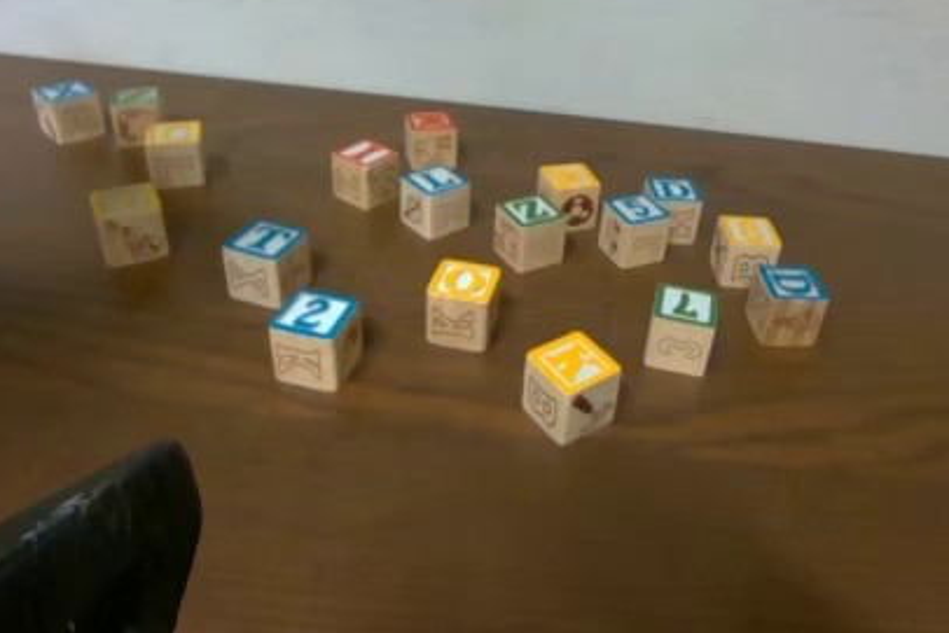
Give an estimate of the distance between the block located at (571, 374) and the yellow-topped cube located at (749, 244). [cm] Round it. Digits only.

16

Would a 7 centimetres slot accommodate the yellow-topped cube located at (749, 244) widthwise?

Yes

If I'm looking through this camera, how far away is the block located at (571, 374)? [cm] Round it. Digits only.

31

